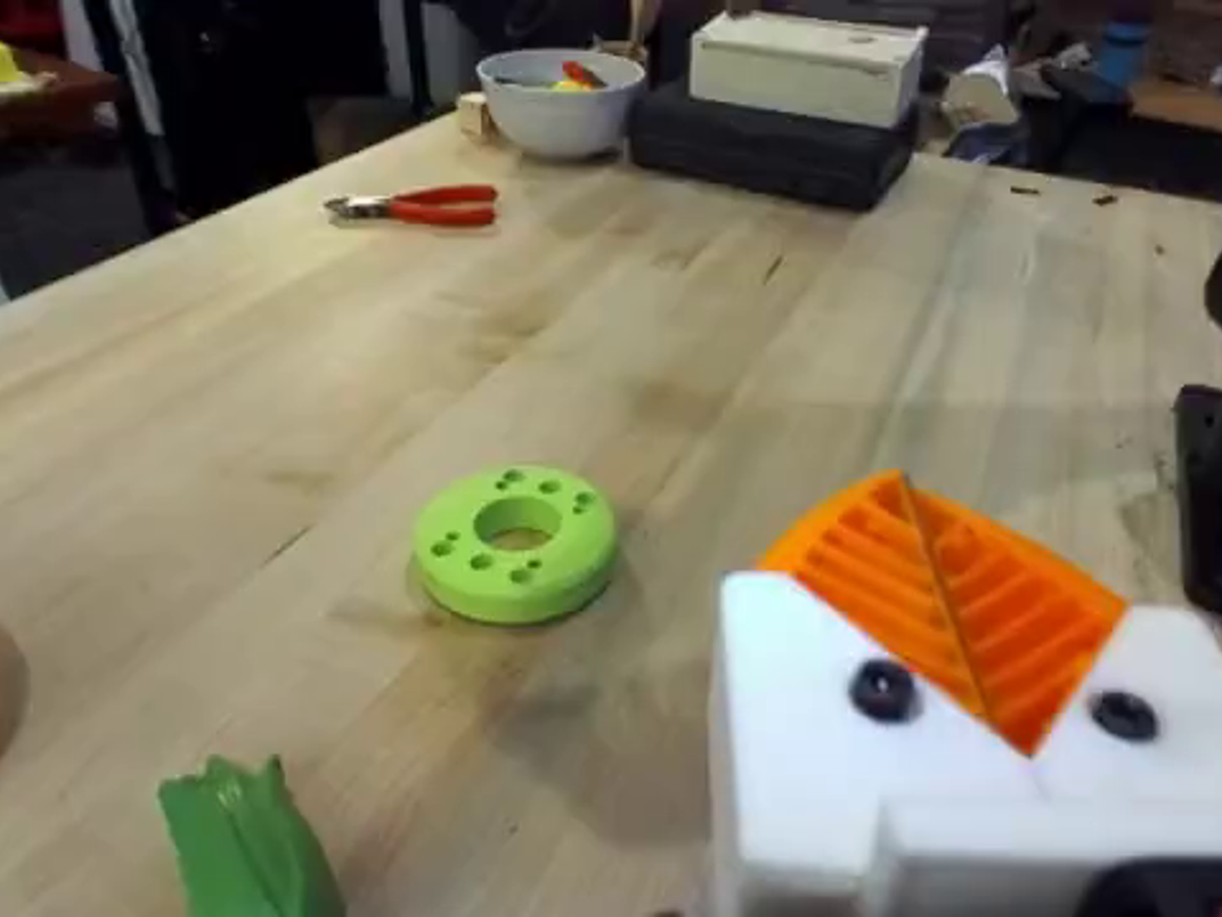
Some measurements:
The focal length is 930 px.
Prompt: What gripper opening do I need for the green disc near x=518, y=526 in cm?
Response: About 8.5 centimeters.

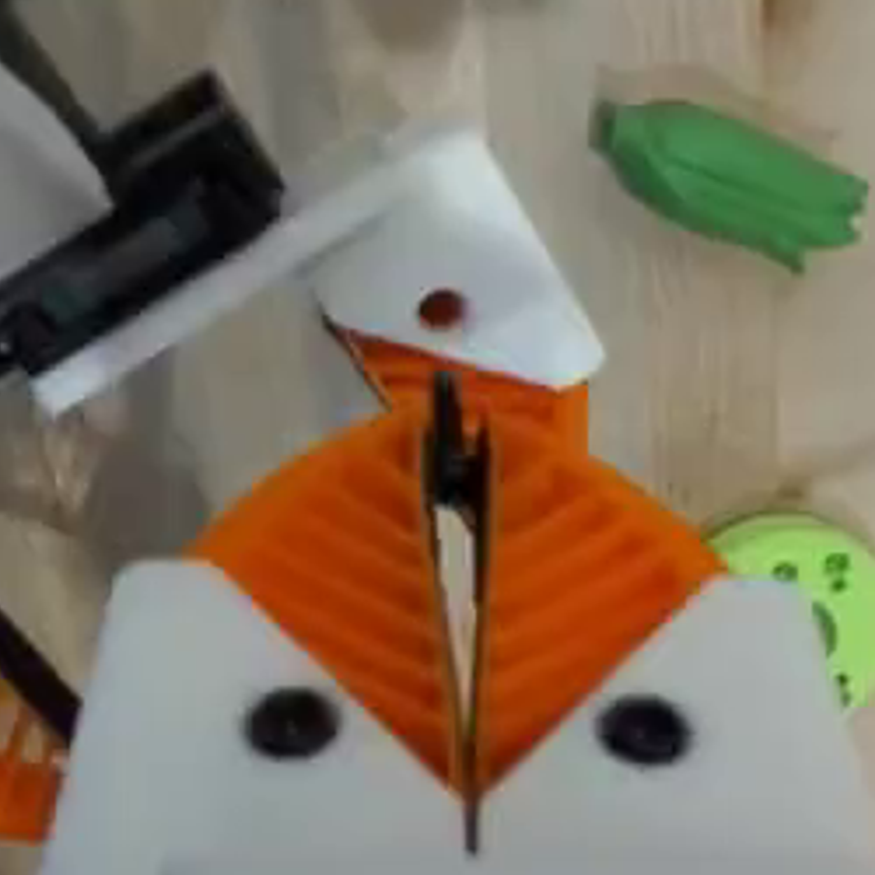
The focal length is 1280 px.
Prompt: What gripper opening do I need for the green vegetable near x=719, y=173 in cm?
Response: About 3.5 centimeters.

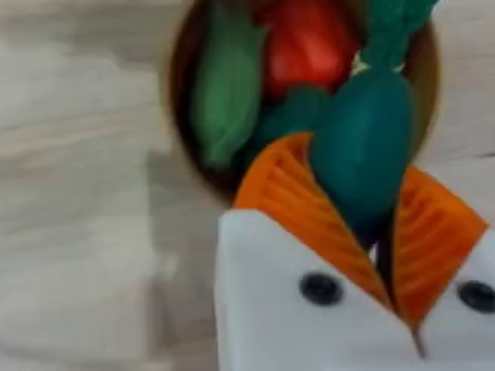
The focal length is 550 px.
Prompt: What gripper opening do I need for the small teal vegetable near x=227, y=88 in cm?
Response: About 3.7 centimeters.

